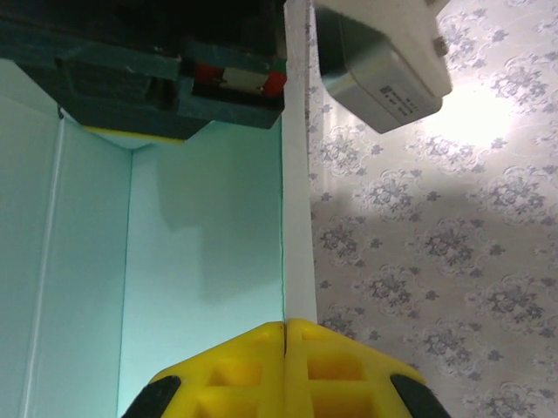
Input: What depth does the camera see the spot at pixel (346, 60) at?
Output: approximately 96 millimeters
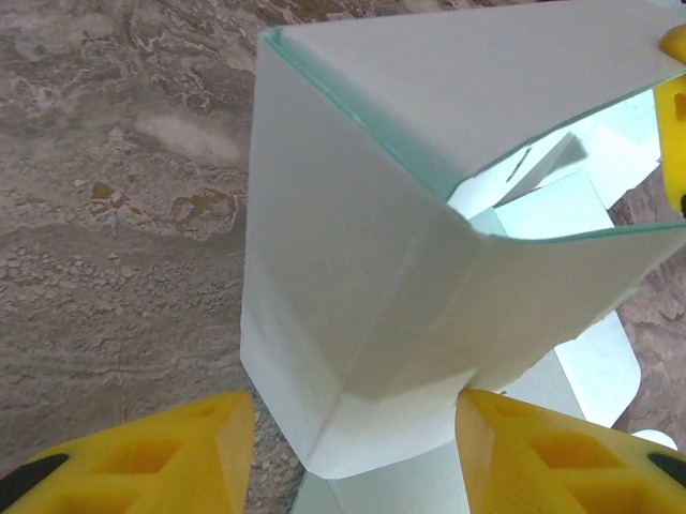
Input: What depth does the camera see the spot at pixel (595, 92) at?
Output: approximately 67 millimeters
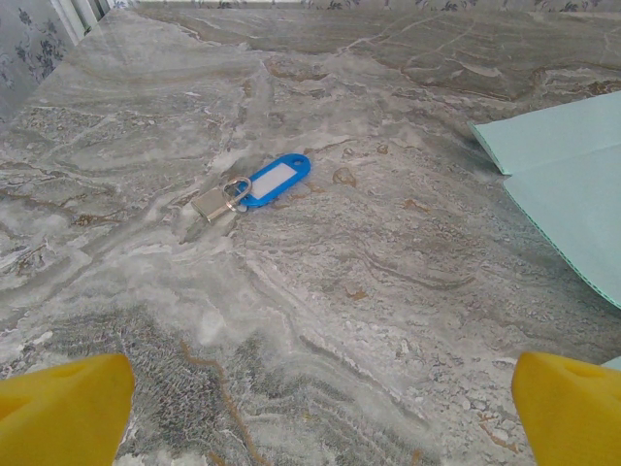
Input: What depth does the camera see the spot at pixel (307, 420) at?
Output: approximately 142 millimeters
